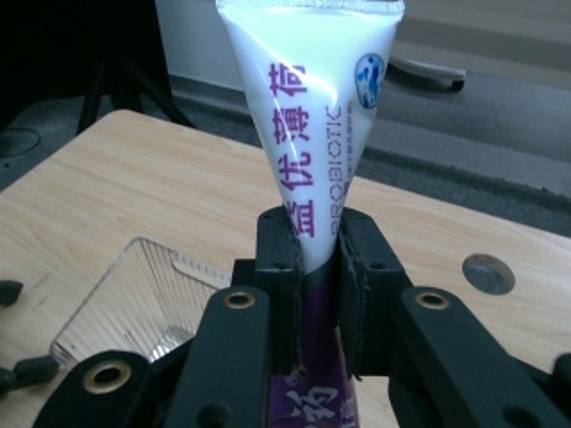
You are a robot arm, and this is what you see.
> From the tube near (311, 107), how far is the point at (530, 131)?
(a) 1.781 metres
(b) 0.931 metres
a
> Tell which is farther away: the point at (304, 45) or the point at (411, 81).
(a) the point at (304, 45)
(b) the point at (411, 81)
b
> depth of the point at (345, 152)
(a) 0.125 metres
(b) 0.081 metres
b
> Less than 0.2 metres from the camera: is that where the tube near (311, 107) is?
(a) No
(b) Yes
b
